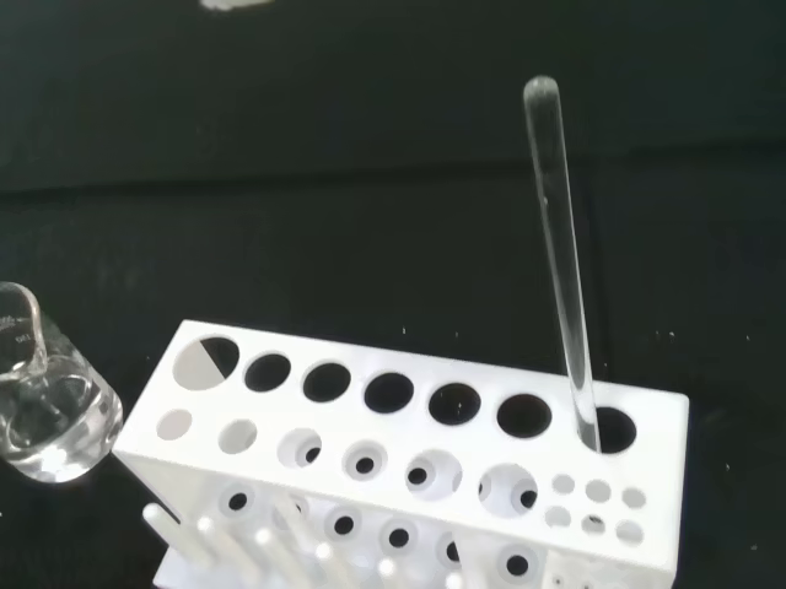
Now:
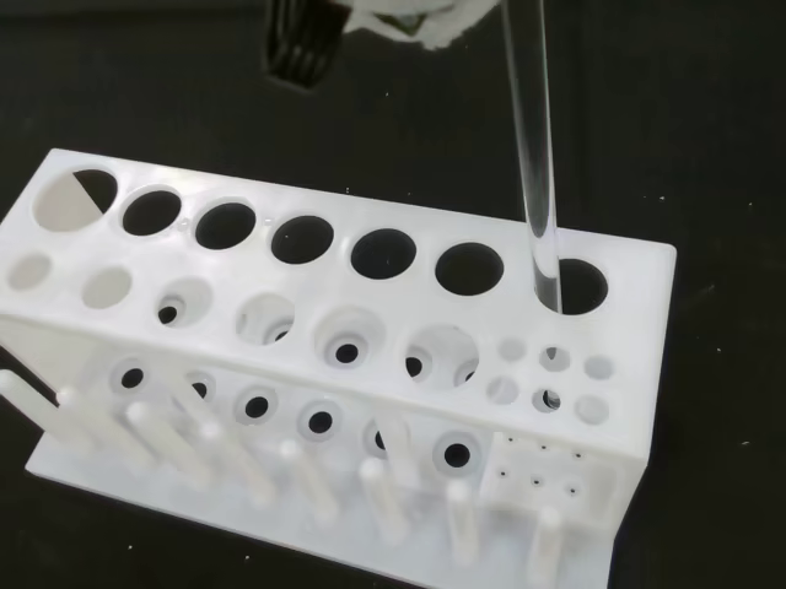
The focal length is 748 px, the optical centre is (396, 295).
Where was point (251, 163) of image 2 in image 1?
[325, 309]
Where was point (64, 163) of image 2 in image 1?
[194, 333]
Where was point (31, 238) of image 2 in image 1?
[174, 396]
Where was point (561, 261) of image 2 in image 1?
[598, 409]
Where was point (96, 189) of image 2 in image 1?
[215, 350]
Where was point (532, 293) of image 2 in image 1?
[575, 436]
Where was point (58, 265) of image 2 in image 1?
[196, 418]
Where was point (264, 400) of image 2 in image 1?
[350, 519]
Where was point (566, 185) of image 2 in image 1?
[595, 324]
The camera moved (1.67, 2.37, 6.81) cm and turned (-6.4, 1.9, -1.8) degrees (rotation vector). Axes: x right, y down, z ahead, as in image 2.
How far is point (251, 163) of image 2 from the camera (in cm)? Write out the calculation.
Match in image 1: (325, 309)
Lens distortion: small
With the camera's turn undone = (325, 309) rotated by (6.4, -1.9, 1.8) degrees = (300, 222)
Shift in y = 222 - 163 = 59 px
Pixels from centre = 222 - 295 = -73 px
Depth = (focal length · move down - pixels from centre · move ahead) / shift = (748 · 2.37 - (-73) · 6.81) / 59 = (1772.76 - (-497.13)) / 59 = 2269.89 / 59 = 38.5 cm
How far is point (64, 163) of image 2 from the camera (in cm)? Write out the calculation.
Match in image 1: (194, 333)
Lens distortion: small
With the camera's turn undone = (194, 333) rotated by (6.4, -1.9, 1.8) degrees = (167, 242)
Shift in x = 167 - 64 = 103 px
Pixels from centre = 167 - 396 = -229 px
Depth = (focal length · move right - pixels from centre · move ahead) / shift = (748 · 1.67 - (-229) · 6.81) / 103 = (1249.16 - (-1559.49)) / 103 = 2808.65 / 103 = 27.3 cm
